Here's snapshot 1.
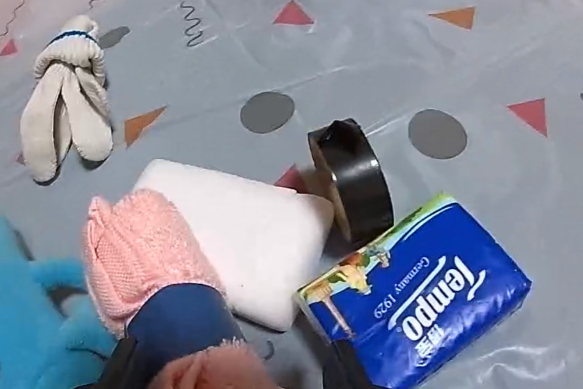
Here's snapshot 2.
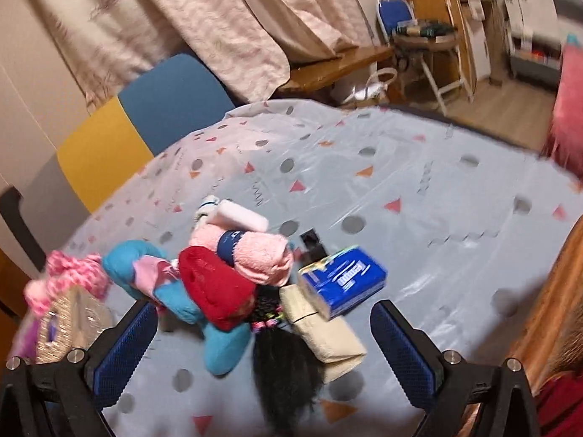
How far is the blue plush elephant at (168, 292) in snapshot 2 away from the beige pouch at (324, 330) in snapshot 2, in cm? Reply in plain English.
Going straight from the blue plush elephant at (168, 292) in snapshot 2 to the beige pouch at (324, 330) in snapshot 2 covers 15.0 cm.
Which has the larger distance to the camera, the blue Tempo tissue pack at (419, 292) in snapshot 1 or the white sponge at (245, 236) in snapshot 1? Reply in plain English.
Of the blue Tempo tissue pack at (419, 292) in snapshot 1 and the white sponge at (245, 236) in snapshot 1, the more distant from the viewpoint is the white sponge.
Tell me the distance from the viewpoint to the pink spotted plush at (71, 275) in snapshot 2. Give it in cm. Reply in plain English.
Looking through the camera, the pink spotted plush at (71, 275) in snapshot 2 is about 39.9 cm away.
